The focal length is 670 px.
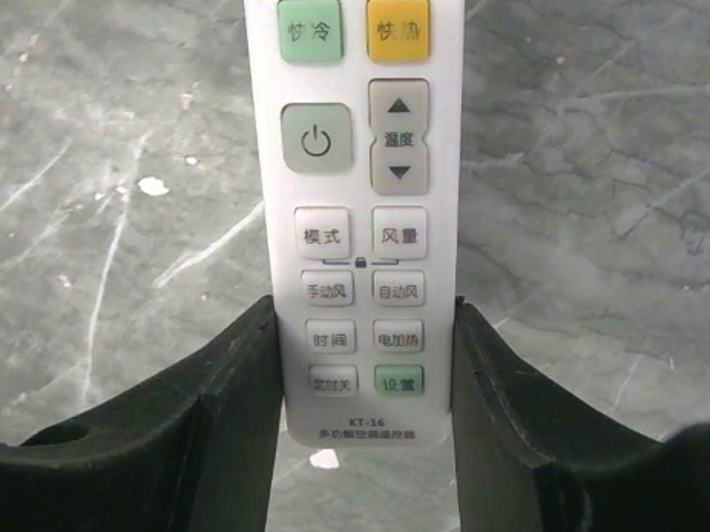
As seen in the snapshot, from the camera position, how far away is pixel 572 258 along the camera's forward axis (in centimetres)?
19.3

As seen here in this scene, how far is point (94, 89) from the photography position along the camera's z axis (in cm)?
19.6

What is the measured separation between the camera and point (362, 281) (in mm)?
125

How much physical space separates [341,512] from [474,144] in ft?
0.45

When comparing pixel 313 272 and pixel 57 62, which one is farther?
pixel 57 62

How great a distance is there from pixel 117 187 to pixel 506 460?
17.0 centimetres

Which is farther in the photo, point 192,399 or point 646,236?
point 646,236

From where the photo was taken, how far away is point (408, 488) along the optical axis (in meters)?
0.23

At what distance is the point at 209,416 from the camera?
0.09 meters

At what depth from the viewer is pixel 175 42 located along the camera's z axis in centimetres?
18.7

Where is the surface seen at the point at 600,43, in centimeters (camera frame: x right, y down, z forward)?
(6.5, -5.9, 17.0)

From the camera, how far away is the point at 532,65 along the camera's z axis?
17.5cm

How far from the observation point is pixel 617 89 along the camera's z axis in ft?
0.57

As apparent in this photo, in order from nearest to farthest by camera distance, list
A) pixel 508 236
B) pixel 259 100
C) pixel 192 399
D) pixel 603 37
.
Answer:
pixel 192 399, pixel 259 100, pixel 603 37, pixel 508 236

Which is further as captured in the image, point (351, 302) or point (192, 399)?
point (351, 302)

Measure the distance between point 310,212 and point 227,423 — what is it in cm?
4.2

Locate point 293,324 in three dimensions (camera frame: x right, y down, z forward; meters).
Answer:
(-0.012, 0.011, 0.131)

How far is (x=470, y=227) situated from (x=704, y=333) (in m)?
0.08

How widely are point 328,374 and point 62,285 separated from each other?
4.90 inches

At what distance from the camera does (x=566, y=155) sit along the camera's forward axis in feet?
0.60

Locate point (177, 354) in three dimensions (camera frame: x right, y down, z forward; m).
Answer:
(-0.058, 0.029, 0.224)

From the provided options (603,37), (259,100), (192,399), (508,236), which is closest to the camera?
(192,399)

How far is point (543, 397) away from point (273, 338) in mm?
54
